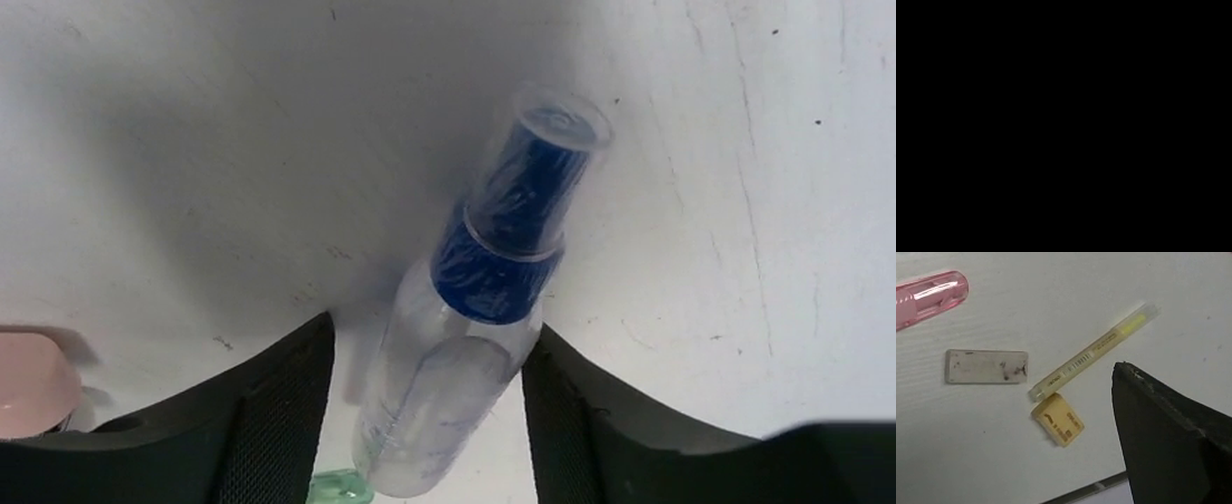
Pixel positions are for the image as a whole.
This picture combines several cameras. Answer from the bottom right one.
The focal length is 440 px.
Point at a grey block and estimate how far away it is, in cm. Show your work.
Pixel: (986, 367)
Opposite edges: (944, 366), (1027, 368)
Size in pixels = √((1027 − 944)² + (368 − 366)²) = 83 px
Actual size ≈ 5.6 cm
Depth = focal length × actual size ÷ size in pixels = 440 × 5.6 ÷ 83 = 29.7 cm
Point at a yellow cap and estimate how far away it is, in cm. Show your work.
Pixel: (1058, 418)
Opposite edges: (1046, 431), (1072, 408)
Size in pixels = √((1072 − 1046)² + (431 − 408)²) = 35 px
Actual size ≈ 2.4 cm
Depth = focal length × actual size ÷ size in pixels = 440 × 2.4 ÷ 35 = 30.2 cm
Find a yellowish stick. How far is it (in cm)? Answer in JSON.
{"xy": [1093, 351], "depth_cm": 31.8}
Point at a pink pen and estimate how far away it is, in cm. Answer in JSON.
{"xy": [898, 308], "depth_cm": 26.1}
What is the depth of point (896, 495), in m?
0.28
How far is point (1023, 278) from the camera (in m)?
0.30
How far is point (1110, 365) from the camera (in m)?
0.33
